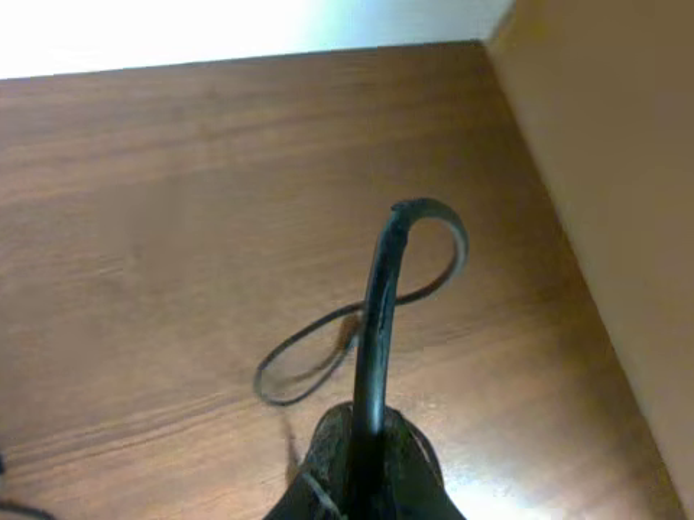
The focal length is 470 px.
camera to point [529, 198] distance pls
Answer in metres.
0.662
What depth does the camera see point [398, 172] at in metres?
0.622
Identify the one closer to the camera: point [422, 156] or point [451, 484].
point [451, 484]
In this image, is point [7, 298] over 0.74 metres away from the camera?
No
